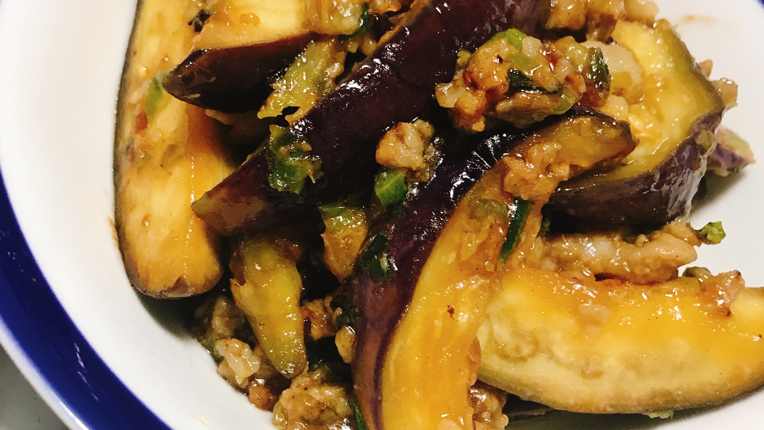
Q: need width of the ground meat seen at [622, 253]
Measure in cm.
A: approximately 1.0 cm
Q: For a two-finger grasp, how wide is the green herb piece seen at [289, 161], in cm?
A: approximately 0.8 cm
Q: What's the depth to the eggplant slice seen at [160, 119], in cm?
A: approximately 18.7 cm
